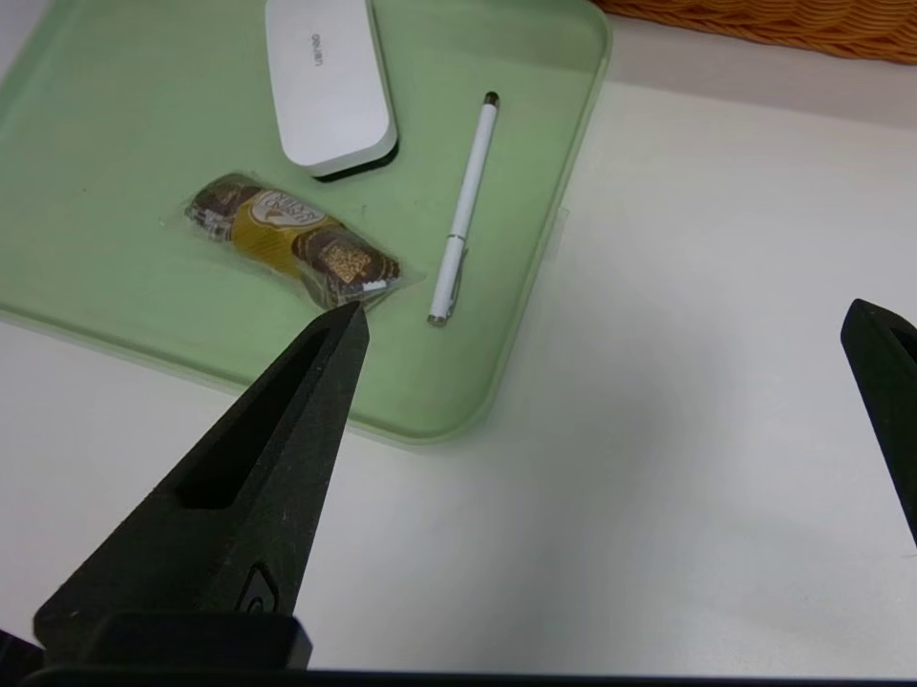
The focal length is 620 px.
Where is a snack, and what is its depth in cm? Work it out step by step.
Pixel: (292, 238)
Edges: (276, 271), (316, 207)
Size in pixels = sqrt((316 - 276)**2 + (271 - 207)**2) = 75 px
True size ~ 3.8 cm
Depth = focal length * true size / size in pixels = 620 * 3.8 / 75 = 31.4 cm
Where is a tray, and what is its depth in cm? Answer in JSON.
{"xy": [77, 144], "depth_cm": 38.5}
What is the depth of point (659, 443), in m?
0.28
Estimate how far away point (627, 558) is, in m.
0.27
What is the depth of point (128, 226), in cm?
36.0
